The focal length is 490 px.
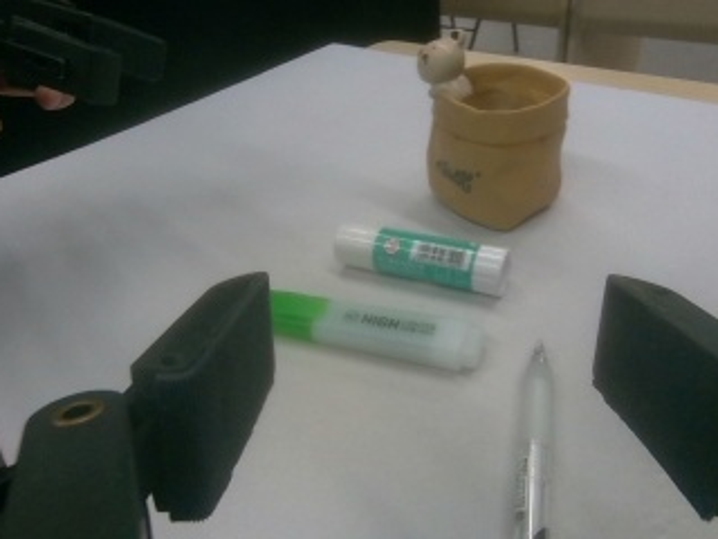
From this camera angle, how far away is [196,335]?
0.245 ft

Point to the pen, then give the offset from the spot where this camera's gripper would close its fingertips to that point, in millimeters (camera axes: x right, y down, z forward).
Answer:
[530, 448], offset (48, 60, 66)

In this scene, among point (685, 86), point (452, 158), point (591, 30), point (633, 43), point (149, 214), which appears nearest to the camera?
point (452, 158)

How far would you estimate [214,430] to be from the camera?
7.1cm

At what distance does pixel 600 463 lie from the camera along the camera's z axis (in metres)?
0.177

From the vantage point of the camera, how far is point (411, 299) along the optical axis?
0.863 ft

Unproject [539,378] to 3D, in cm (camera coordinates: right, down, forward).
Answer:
(7.6, 4.6, 20.1)

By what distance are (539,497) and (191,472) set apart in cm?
13.5

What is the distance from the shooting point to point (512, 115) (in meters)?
0.245

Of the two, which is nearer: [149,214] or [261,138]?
[149,214]

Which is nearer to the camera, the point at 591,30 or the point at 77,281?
the point at 77,281

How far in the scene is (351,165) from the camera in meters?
0.393

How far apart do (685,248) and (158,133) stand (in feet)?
1.559

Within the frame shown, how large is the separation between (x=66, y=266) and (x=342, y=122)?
0.257 meters

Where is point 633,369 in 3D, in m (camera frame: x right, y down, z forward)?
(0.049, 0.018, 0.084)

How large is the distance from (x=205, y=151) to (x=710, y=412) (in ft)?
1.492

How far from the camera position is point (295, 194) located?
37.0 cm

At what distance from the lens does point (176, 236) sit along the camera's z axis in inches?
13.84
